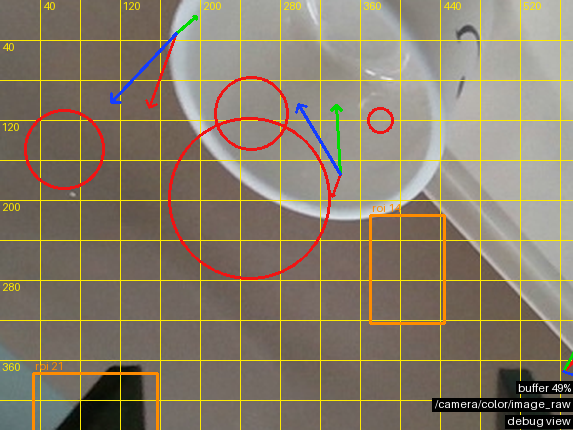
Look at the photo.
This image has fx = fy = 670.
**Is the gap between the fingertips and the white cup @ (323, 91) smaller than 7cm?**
nope

